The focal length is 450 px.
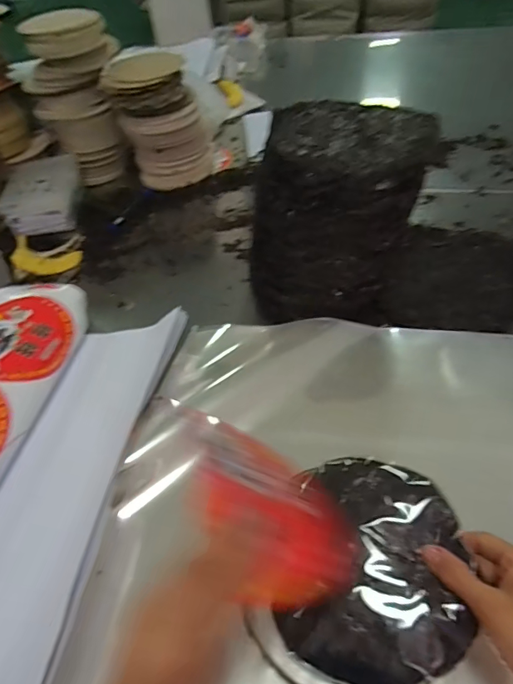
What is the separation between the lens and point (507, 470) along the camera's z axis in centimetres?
45.9

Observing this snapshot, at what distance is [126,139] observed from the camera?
903 millimetres

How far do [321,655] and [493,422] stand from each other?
30.0 cm

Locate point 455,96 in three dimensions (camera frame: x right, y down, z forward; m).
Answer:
(0.695, -0.855, 1.553)

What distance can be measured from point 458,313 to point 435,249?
0.136 metres

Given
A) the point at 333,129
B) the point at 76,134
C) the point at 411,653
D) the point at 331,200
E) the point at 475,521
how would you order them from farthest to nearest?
the point at 76,134 → the point at 333,129 → the point at 331,200 → the point at 475,521 → the point at 411,653

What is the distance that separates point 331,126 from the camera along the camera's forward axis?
555 mm

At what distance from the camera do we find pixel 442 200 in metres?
0.811

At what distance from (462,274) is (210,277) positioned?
15.01 inches

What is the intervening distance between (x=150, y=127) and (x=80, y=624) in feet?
2.505

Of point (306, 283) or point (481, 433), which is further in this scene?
point (306, 283)

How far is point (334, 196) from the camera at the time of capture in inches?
18.84

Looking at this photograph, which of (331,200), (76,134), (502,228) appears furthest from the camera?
(76,134)

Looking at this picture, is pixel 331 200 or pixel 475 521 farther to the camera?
pixel 331 200

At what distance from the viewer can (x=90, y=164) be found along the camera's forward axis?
905 millimetres

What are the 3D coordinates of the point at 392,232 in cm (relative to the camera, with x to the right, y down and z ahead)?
(15.5, -12.5, 50.8)

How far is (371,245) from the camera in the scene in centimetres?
51.4

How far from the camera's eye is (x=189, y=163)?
3.007ft

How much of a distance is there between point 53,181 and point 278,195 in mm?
509

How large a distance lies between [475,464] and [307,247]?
0.297 meters

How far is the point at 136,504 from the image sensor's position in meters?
0.444

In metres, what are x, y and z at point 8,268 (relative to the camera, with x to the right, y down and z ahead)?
(-0.409, -0.121, 0.735)

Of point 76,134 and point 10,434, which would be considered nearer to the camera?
point 10,434
